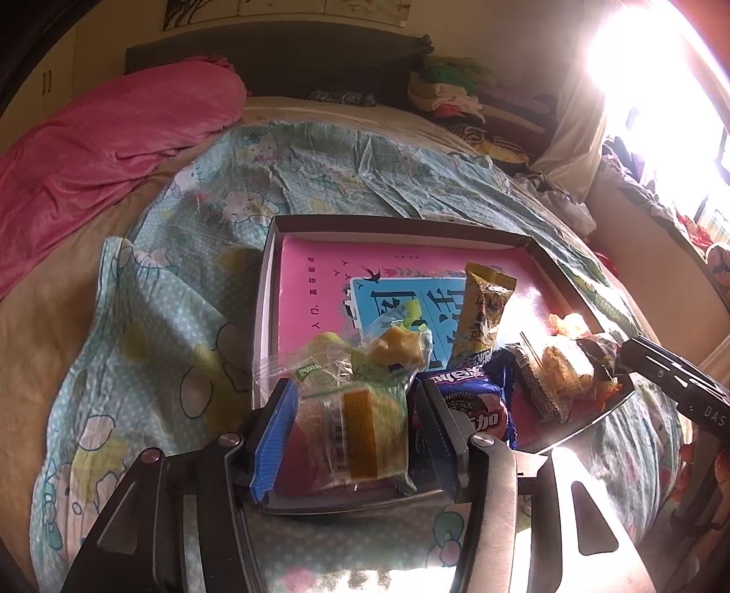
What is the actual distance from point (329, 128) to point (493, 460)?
577mm

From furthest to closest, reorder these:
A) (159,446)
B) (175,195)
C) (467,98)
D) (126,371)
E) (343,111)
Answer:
1. (467,98)
2. (343,111)
3. (175,195)
4. (126,371)
5. (159,446)

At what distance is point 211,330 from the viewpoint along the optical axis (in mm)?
166

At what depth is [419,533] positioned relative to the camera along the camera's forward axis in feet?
0.38

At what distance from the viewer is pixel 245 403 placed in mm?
147

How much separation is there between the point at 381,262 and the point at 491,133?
1.66 meters

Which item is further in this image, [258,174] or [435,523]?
[258,174]

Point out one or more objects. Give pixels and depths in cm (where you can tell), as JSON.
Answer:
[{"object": "clear-wrapped cake", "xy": [355, 433]}, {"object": "yellow bar", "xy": [484, 310], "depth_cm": 15.3}, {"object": "shallow box", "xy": [537, 255], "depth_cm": 29.0}, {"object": "blue cookie packet", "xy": [473, 402], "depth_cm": 12.8}, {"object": "bed", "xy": [150, 319], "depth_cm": 15.0}]

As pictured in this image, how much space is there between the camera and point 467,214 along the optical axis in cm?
39.8

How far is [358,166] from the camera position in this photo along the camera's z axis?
0.45m

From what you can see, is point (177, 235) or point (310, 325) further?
point (177, 235)

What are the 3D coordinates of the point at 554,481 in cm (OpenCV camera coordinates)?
(5.4, 4.6, 5.3)

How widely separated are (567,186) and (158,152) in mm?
1917

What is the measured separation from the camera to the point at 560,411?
0.14m

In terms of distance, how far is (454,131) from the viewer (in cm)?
125.3

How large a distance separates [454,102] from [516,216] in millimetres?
1287

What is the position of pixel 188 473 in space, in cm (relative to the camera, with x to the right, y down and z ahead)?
(-4.9, 4.6, 6.1)

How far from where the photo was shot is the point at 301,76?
128.7 centimetres
